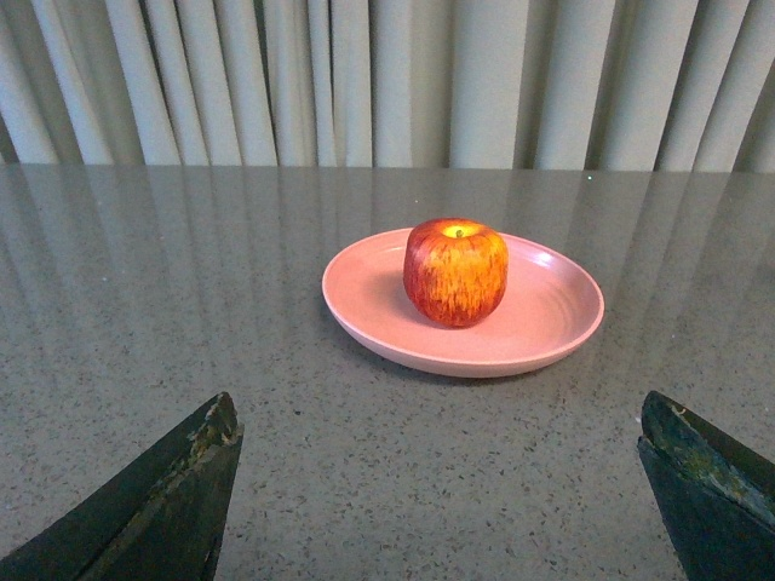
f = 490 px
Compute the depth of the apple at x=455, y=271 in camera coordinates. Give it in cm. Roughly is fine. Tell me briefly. Along the camera's viewing axis, the apple at x=455, y=271 is 30 centimetres out.
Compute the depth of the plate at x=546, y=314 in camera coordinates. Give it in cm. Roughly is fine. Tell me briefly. Along the camera's viewing axis, the plate at x=546, y=314 is 35 centimetres out.
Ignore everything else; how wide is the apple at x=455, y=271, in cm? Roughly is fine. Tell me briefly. The breadth of the apple at x=455, y=271 is about 7 centimetres.
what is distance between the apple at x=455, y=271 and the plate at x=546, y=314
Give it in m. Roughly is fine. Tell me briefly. Taking depth into account, the apple at x=455, y=271 and the plate at x=546, y=314 are 0.09 metres apart.
